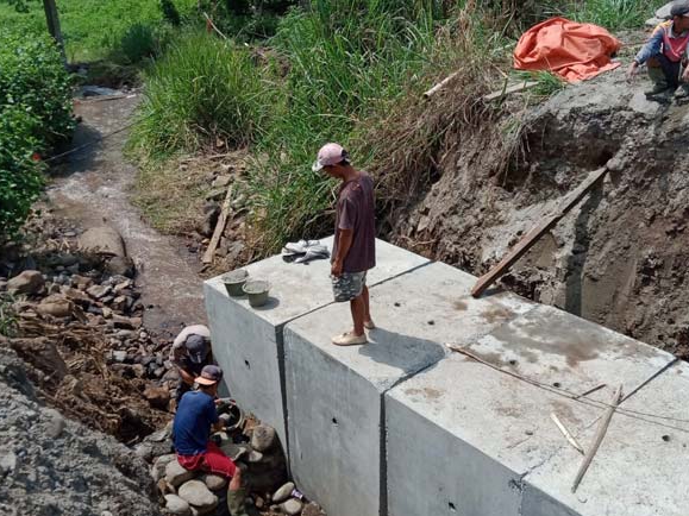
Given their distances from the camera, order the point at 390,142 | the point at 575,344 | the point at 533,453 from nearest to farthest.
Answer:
the point at 533,453 < the point at 575,344 < the point at 390,142

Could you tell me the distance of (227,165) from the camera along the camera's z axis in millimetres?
9487

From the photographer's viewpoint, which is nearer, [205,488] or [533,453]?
[533,453]

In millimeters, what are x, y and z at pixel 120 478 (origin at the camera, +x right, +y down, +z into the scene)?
(-1226, 1210, 3913)

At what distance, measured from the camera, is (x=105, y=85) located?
46.8 feet

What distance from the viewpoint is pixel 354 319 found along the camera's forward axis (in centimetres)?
424

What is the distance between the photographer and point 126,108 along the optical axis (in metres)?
12.7

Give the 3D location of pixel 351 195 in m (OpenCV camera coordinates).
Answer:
(0.04, -0.34, 3.85)

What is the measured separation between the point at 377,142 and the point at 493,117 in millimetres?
1255

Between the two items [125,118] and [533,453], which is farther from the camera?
[125,118]

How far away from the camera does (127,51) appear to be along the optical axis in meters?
15.1

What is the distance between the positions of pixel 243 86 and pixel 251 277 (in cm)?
530

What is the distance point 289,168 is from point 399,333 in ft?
11.6

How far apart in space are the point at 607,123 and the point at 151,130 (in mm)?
7069

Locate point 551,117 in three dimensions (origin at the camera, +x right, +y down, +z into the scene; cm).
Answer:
(163, -111, 557)

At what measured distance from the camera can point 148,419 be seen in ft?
17.8

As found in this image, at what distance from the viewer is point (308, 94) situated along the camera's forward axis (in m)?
8.00

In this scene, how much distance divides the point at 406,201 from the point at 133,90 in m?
8.82

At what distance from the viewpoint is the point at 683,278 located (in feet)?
15.3

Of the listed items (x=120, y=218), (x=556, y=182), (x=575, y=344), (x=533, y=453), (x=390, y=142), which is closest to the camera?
(x=533, y=453)

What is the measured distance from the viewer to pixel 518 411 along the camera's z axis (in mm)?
3623

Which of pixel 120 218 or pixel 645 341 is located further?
pixel 120 218

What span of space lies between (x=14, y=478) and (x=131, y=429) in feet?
6.65
